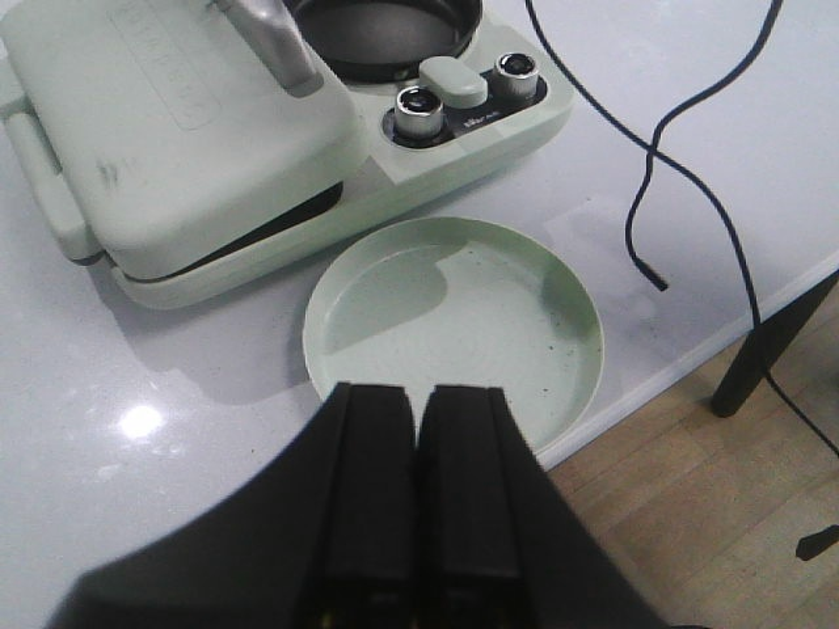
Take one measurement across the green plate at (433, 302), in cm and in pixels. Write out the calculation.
Real size ≈ 18.6 cm
Edge pixels: (316, 287), (602, 359)
Size in the image = √((602 - 316)² + (359 - 287)²) = 295 px
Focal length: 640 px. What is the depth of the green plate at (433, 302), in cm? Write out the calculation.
Depth = focal length · real size / size in the image = 640 · 18.6 / 295 = 40.4 cm
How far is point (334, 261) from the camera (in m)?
0.423
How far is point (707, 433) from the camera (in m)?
1.243
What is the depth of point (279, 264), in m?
0.409
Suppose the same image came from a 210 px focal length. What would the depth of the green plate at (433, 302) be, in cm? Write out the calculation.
Depth = focal length · real size / size in the image = 210 · 18.6 / 295 = 13.2 cm
